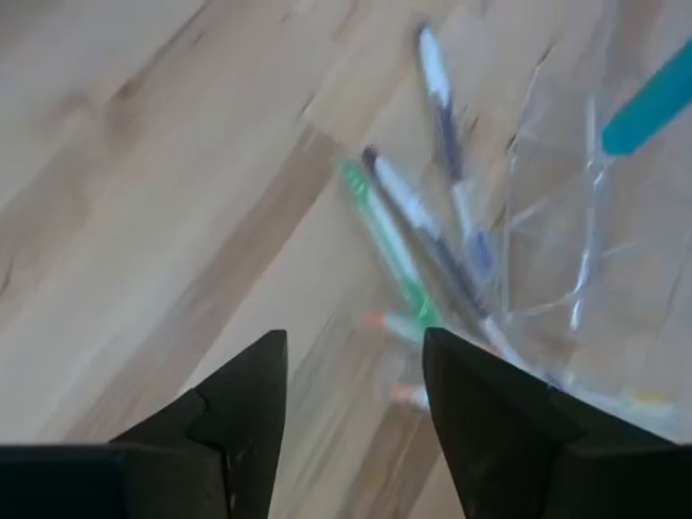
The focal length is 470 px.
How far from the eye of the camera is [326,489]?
0.757 ft

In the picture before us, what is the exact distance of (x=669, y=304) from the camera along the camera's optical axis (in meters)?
0.30

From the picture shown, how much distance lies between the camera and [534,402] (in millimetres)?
71

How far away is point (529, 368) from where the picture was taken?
267 mm

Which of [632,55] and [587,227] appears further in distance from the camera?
[632,55]

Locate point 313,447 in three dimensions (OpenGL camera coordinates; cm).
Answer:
(-1.7, -9.5, -23.5)

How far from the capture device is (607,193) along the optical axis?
1.047 ft

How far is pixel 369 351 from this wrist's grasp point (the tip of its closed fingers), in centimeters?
14.8

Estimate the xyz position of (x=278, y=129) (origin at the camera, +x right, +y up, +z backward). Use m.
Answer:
(-0.041, 0.079, -0.281)

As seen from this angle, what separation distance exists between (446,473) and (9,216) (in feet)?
0.87

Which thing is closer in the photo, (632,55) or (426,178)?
(426,178)

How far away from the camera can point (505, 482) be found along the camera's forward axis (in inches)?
2.82

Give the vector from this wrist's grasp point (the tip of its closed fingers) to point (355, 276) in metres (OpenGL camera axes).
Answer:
(0.001, 0.011, -0.155)

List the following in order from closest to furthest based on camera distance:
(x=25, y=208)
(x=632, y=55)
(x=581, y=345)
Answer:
(x=25, y=208) < (x=581, y=345) < (x=632, y=55)

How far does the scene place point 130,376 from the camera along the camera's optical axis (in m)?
0.23

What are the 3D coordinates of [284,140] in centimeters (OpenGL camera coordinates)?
(-3.7, 7.1, -27.9)

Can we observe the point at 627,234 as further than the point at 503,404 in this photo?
Yes

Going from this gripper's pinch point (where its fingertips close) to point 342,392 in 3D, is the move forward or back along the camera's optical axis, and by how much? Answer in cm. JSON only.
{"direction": "forward", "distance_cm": 13.6}

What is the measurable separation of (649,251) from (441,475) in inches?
7.89

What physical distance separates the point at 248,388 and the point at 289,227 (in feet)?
0.65

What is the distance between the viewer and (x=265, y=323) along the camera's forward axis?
0.25 meters

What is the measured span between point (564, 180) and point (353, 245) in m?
0.15

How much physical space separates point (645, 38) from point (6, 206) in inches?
17.78

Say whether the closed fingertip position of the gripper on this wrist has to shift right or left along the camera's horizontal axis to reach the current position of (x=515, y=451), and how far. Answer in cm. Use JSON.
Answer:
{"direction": "right", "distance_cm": 2.1}

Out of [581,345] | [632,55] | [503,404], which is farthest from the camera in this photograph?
[632,55]

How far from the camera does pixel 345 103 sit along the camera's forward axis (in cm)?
29.6

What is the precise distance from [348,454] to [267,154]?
0.17 meters
